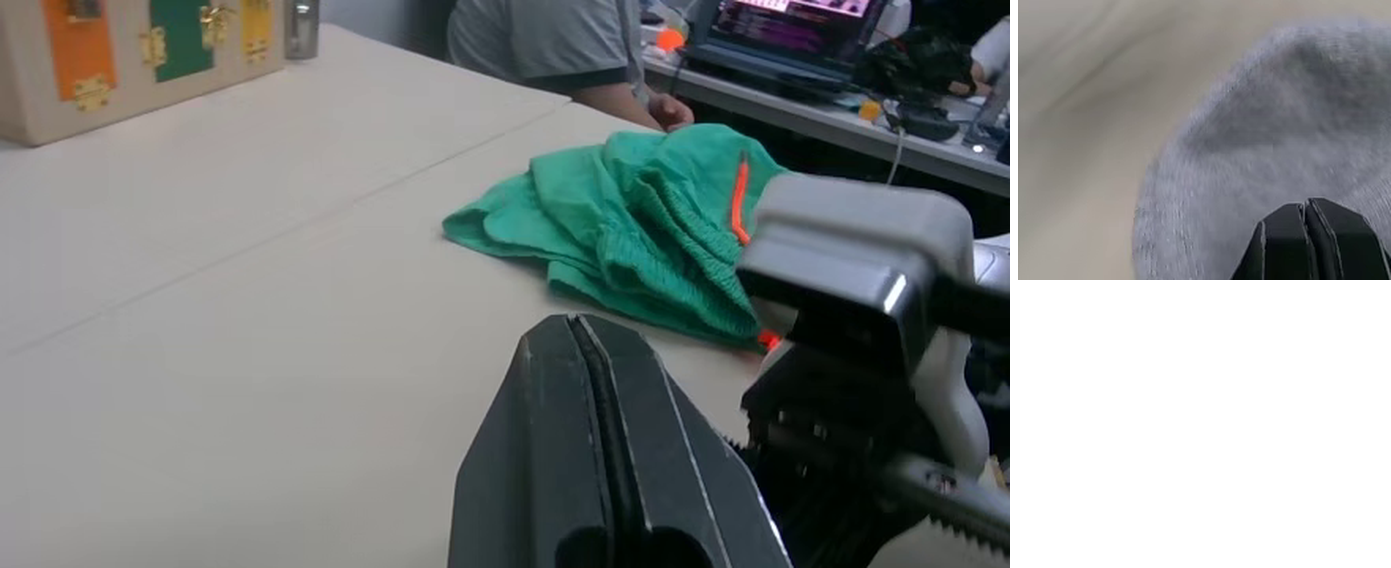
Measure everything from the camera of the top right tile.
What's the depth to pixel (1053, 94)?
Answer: It's 277 mm away.
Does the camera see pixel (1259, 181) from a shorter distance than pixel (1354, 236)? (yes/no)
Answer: No.
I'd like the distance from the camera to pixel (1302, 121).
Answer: About 112 mm.
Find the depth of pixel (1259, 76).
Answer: 111 mm.
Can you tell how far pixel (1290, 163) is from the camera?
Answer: About 111 mm from the camera.
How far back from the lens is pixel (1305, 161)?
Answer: I'd say 111 mm.
